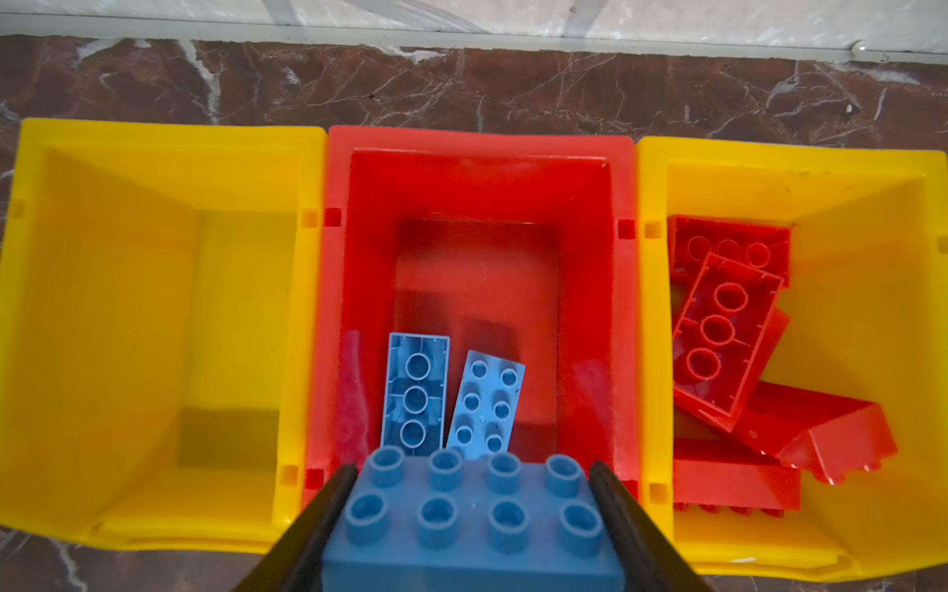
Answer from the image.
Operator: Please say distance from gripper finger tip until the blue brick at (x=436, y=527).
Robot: 3.4 centimetres
